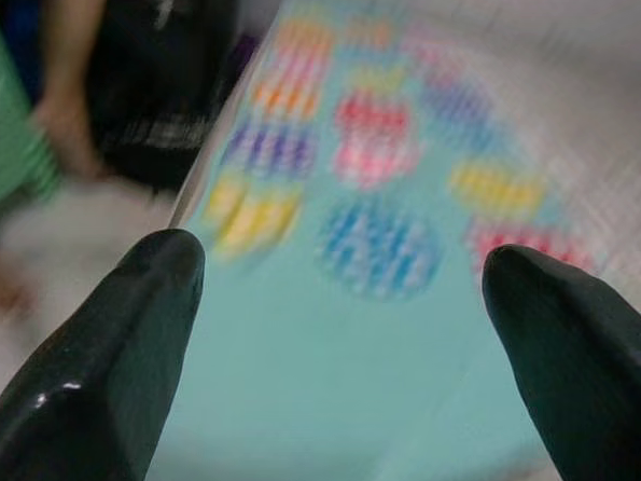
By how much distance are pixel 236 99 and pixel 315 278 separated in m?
0.385

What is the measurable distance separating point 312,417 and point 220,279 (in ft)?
0.488

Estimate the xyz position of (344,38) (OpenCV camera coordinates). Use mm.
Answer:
(57, -481, 1033)

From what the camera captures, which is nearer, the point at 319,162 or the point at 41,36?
the point at 319,162

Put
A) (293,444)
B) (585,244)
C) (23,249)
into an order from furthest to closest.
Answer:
(23,249)
(585,244)
(293,444)

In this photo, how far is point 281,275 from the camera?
0.422 meters

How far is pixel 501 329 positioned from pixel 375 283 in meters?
0.348

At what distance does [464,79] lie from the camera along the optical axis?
1017 millimetres

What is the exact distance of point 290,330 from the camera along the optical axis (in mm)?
374

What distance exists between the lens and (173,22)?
1059mm

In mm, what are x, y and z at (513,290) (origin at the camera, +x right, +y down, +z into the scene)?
(40, 10, 90)

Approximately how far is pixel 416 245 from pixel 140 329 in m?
0.460

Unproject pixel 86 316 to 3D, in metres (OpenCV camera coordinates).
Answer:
(-0.035, 0.011, 0.064)

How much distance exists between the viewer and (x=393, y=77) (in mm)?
916

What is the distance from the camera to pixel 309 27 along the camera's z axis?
104.1 cm

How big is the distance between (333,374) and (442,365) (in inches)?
3.90

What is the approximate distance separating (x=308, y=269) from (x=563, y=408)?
368mm

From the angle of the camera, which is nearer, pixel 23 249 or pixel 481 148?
pixel 481 148

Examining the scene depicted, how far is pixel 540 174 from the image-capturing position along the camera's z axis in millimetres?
726

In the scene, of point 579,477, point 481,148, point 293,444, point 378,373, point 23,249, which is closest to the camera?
point 579,477

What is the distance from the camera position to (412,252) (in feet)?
1.615

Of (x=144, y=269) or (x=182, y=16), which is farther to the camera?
(x=182, y=16)

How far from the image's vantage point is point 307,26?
1.044 m
